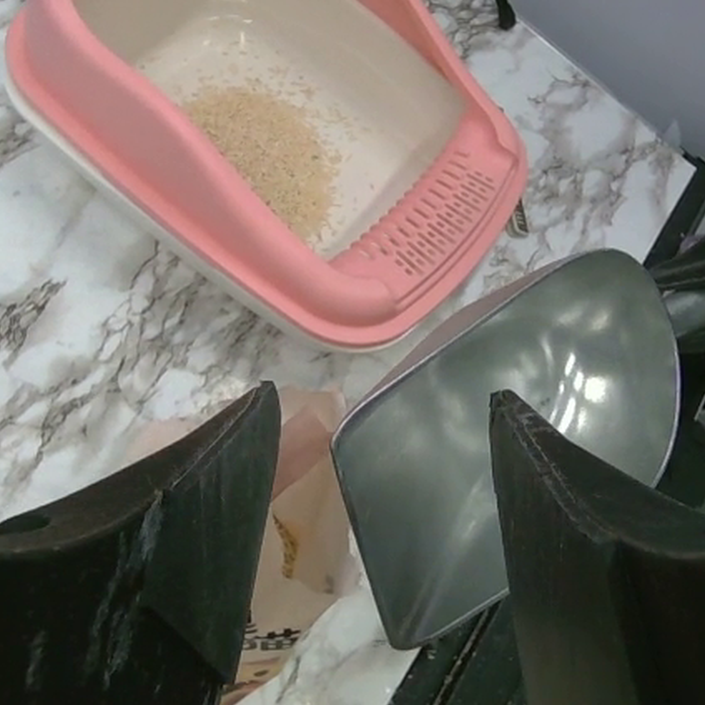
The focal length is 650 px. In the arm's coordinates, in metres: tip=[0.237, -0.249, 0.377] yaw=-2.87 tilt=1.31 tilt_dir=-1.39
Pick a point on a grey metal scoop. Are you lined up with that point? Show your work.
Grey metal scoop: at (577, 336)
Going straight down, the gripper lands at: (238, 541)
Offset right in the picture ≈ 0.074 m
Offset up in the picture ≈ 0.039 m
Picture right, in the arm's axes = (cos(yaw), sin(yaw)) = (cos(-2.87), sin(-2.87)) = (-0.963, -0.268)
Picture up, in the arm's axes = (-sin(yaw), cos(yaw)) = (0.268, -0.963)
Move = offset right × picture right + offset up × picture up = 0.074 × (-0.963, -0.268) + 0.039 × (0.268, -0.963) = (-0.061, -0.057) m
New position = tip + move = (0.237, -0.249) + (-0.061, -0.057) = (0.176, -0.306) m
Length of the move = √((-0.061)² + (-0.057)²) = 0.083 m
Lined up (within 0.02 m)? 0.083 ≥ 0.02, so no
